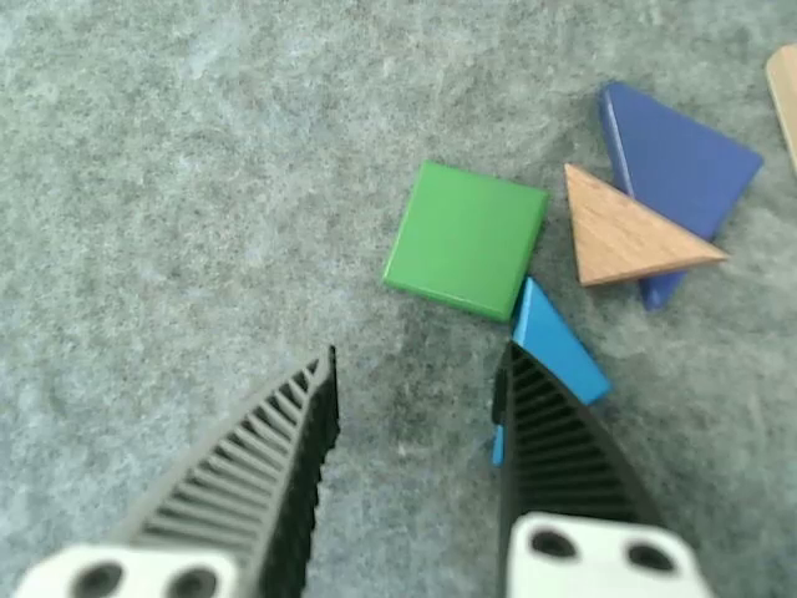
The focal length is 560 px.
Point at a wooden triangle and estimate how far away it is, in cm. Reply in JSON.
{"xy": [627, 242], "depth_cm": 12.6}
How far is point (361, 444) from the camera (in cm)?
13.7
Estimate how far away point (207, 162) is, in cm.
15.5
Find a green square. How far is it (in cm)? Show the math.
Pixel: (468, 229)
Edge pixels: (446, 302), (485, 176)
Size in pixels = sqrt((485 - 446)**2 + (302 - 176)**2) = 132 px
Actual size ~ 3.2 cm
Distance = focal length * actual size / size in pixels = 560 * 3.2 / 132 = 13.6 cm
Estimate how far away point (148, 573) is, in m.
0.07
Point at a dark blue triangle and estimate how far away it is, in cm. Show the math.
Pixel: (690, 173)
Edge pixels: (603, 125), (737, 200)
Size in pixels = sqrt((737 - 603)**2 + (200 - 125)**2) = 154 px
Actual size ~ 3.5 cm
Distance = focal length * actual size / size in pixels = 560 * 3.5 / 154 = 12.7 cm
